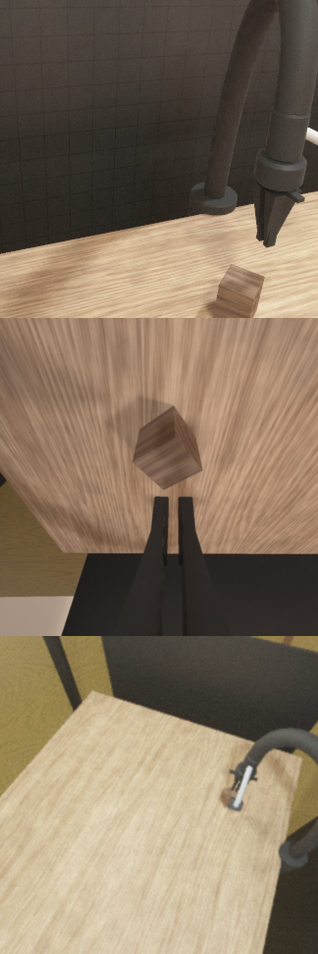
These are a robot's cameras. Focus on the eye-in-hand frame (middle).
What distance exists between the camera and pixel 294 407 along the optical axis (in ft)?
0.625

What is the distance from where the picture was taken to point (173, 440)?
0.504 ft

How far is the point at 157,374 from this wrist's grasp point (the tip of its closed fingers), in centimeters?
13.3

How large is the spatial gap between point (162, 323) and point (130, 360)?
0.040 meters

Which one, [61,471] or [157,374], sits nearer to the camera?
[157,374]

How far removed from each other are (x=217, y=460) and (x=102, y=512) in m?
0.222

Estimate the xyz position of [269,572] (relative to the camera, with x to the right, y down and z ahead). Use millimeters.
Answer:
(368, 317, 577)

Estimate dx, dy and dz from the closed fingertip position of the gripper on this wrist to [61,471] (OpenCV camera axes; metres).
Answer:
(-0.146, -0.025, 0.158)

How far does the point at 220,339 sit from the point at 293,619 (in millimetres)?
703

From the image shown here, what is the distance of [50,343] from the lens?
168mm

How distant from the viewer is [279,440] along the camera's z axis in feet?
0.720

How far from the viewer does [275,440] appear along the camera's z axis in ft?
0.721

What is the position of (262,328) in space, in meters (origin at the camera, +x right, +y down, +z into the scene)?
(0.088, -0.127, 0.147)

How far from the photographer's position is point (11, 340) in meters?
0.168

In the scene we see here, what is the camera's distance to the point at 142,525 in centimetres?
36.6

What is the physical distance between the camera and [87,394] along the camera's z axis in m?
0.196

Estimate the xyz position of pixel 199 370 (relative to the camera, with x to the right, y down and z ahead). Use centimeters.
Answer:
(3.9, -10.3, 17.3)

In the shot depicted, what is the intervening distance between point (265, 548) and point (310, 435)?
319 mm

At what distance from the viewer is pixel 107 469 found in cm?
26.7

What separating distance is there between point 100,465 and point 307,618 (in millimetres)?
695

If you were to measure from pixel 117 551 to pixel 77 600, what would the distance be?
0.756 feet
